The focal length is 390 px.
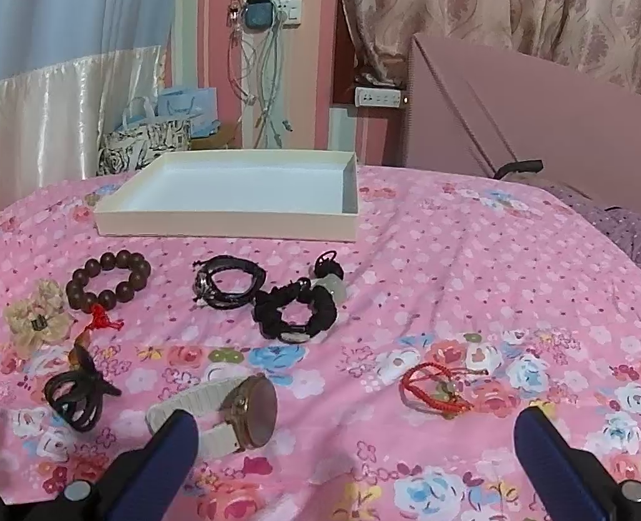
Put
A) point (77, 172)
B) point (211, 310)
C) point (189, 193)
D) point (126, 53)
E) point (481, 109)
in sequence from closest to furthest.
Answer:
point (211, 310)
point (189, 193)
point (77, 172)
point (126, 53)
point (481, 109)

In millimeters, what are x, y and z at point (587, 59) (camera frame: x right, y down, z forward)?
(965, -794, 1043)

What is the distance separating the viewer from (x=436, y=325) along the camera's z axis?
1.010ft

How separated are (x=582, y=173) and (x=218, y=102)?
1293mm

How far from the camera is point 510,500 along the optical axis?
6.80 inches

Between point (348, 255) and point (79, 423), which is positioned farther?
point (348, 255)

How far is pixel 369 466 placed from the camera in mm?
198

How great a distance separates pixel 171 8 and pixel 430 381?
1317 millimetres

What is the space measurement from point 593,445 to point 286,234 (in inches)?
14.22

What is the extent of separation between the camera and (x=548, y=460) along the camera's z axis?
0.073m

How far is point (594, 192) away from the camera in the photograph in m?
1.162

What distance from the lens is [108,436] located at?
20.7cm

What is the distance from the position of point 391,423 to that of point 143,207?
0.450 metres

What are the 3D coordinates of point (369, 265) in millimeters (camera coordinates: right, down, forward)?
(49, 5, 385)

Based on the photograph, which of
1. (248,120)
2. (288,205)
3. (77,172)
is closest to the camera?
(288,205)

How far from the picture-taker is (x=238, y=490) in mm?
184

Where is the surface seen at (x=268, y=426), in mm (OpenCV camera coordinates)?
(-32, 96, 210)

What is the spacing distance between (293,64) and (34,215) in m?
0.916

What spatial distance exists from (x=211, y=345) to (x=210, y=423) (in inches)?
2.83

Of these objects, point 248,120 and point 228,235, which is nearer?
point 228,235

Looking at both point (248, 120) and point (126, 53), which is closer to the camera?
point (126, 53)

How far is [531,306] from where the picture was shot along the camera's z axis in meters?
0.330

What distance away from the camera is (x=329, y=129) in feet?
4.070
